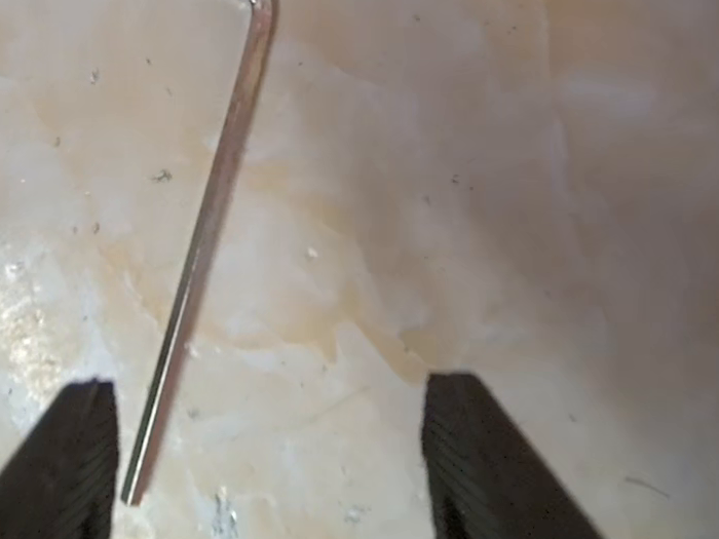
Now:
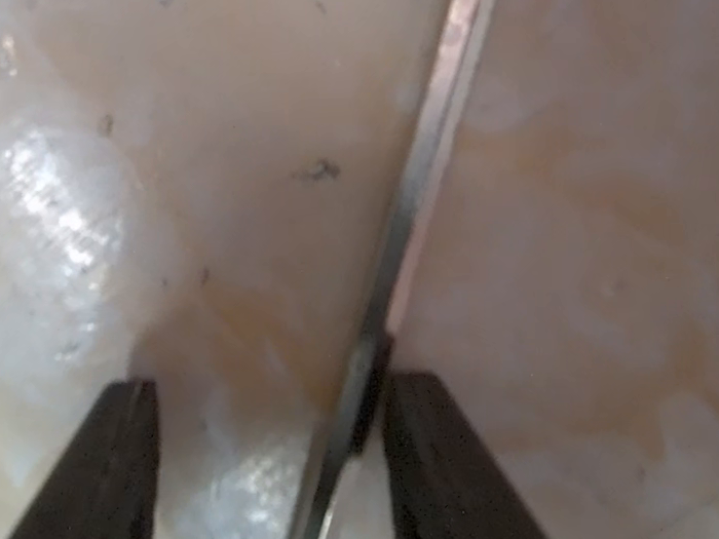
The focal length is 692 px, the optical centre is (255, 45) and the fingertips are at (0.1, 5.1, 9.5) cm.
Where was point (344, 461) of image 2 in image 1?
[161, 346]
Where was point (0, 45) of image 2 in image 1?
[10, 97]
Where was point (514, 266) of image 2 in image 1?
[258, 238]
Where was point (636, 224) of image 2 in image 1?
[321, 220]
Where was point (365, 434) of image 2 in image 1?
[177, 336]
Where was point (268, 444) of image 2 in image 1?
[119, 332]
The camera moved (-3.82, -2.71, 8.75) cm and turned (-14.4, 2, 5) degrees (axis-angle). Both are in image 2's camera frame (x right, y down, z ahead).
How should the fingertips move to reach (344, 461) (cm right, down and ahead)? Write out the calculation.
Same point in image 1: (161, 346)
Lens distortion: small
With the camera's turn undone = (161, 346) rotated by (14.4, -2, -5) degrees = (162, 164)
Shift in y = 164 − 461 = -297 px
Pixels from centre = 164 − 45 = 119 px
Depth = (focal length × move down − pixels from centre × move ahead) / shift = (692 × (-2.71) − 119 × 8.75) / (-297) = (-1875.32 − 1041.25) / (-297) = -2916.57 / (-297) = 9.8 cm
Right of the camera ≈ 1.3 cm
Down from the camera ≈ 5.5 cm
From the fingertips = (right, down, depth) − fingertips = (1.3, 5.5, 9.8) − (0.1, 5.1, 9.5) = (1.2, 0.4, 0.3) cm
Between the fingers? yes
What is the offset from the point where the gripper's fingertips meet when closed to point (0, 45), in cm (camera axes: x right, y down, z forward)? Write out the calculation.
Same point in image 1: (10, 97)
Lens distortion: small
With the camera's turn undone = (10, 97) rotated by (14.4, -2, -5) degrees = (-22, -56)
Shift in y = -56 − 45 = -101 px
Pixels from centre = -56 − 45 = -101 px
Depth = (focal length × move down − pixels from centre × move ahead) / shift = (692 × (-2.71) − (-101) × 8.75) / (-101) = (-1875.32 − (-883.75)) / (-101) = -991.57 / (-101) = 9.8 cm
Right of the camera = (x − centre x) × depth / focal length = (0 − 255) × 9.8 / 692 = -3.6 cm
Down from the camera = (y − centre y) × depth / focal length = (45 − 45) × 9.8 / 692 = 0.0 cm
From the fingertips = (right, down, depth) − fingertips = (-3.6, 0.0, 9.8) − (0.1, 5.1, 9.5) = (-3.7, -5.1, 0.3) cm
Between the fingers? no
